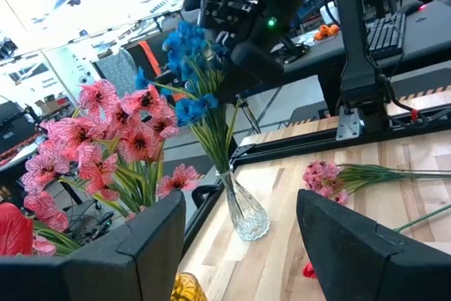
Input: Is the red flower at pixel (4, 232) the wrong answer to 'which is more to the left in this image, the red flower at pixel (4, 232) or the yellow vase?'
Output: No
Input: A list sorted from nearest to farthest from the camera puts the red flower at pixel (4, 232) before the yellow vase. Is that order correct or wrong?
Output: Correct
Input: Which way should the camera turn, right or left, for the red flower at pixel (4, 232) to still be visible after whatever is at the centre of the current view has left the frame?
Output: Left
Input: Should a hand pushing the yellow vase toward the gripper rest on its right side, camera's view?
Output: No
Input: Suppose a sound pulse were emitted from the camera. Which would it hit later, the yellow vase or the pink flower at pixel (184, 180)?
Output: The yellow vase
